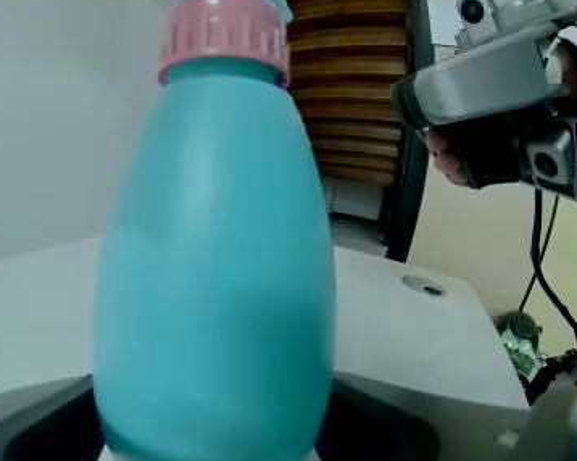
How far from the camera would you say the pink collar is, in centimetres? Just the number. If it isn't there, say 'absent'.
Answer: 7.9
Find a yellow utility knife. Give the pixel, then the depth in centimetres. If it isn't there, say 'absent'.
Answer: absent
